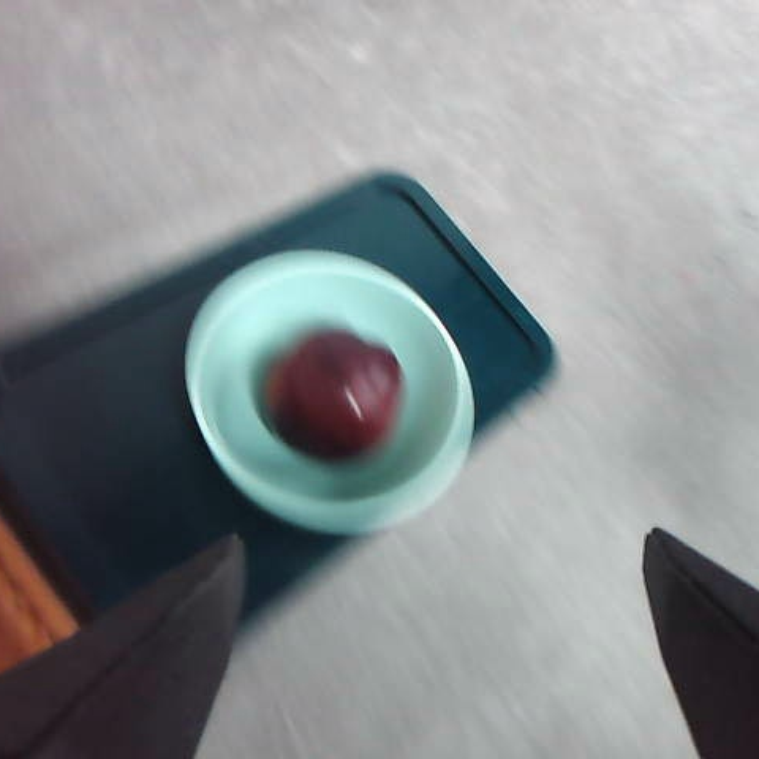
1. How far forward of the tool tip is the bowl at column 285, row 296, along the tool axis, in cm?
23.2
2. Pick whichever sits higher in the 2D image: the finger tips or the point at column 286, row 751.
the finger tips
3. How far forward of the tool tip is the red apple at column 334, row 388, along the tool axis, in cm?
19.0
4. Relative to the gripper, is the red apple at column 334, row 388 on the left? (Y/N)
Y
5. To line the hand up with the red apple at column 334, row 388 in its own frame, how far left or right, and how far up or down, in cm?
left by 5.1, then down by 4.3
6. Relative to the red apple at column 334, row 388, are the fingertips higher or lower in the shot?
lower
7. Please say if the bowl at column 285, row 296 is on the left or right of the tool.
left
